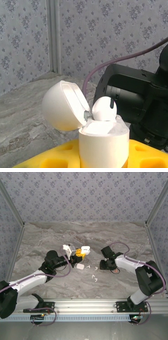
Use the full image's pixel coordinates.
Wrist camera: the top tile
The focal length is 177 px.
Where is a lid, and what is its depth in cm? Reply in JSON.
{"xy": [60, 107], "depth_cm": 6.7}
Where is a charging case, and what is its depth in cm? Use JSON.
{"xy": [103, 156], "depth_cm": 6.5}
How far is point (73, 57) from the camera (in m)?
0.840
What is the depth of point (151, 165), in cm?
6.8
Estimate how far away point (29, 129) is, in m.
0.476
